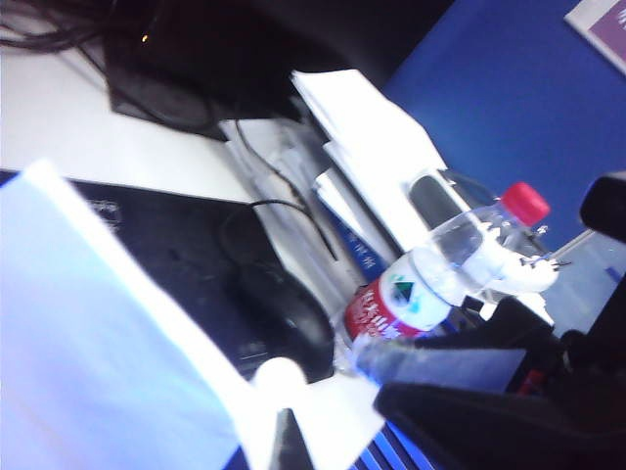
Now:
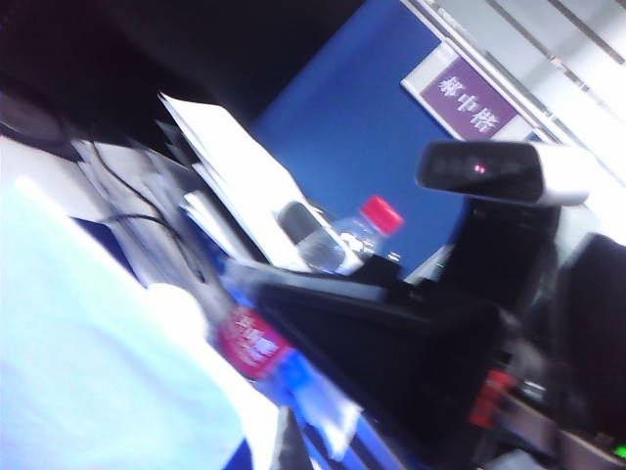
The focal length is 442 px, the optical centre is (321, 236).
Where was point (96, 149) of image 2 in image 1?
[238, 128]
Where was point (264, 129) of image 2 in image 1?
[401, 85]
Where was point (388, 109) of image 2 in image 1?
[547, 50]
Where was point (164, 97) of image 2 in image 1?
[295, 75]
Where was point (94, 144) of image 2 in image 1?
[237, 123]
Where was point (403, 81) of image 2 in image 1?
[567, 17]
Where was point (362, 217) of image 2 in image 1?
[501, 209]
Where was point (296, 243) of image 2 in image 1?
[428, 223]
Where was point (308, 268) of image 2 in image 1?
[437, 260]
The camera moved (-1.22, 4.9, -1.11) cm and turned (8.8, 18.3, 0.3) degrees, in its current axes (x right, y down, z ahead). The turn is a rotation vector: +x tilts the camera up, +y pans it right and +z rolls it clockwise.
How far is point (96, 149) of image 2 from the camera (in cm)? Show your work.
In image 1: (238, 128)
Lens distortion: small
With the camera's turn undone = (238, 128) rotated by (-8.8, -18.3, -0.3) degrees = (81, 191)
Shift in y = 191 - 149 = 42 px
Pixels from centre = 191 - 236 = -45 px
Depth = (focal length * move down - pixels from centre * move ahead) / shift = (442 * 4.9 - (-45) * (-1.11)) / 42 = (2165.8 - 49.95) / 42 = 2115.85 / 42 = 50.4 cm
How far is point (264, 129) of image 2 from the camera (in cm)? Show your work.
In image 1: (401, 85)
Lens distortion: small
With the camera's turn undone = (401, 85) rotated by (-8.8, -18.3, -0.3) degrees = (257, 159)
Shift in y = 159 - 129 = 30 px
Pixels from centre = 159 - 236 = -77 px
Depth = (focal length * move down - pixels from centre * move ahead) / shift = (442 * 4.9 - (-77) * (-1.11)) / 30 = (2165.8 - 85.47) / 30 = 2080.33 / 30 = 69.3 cm
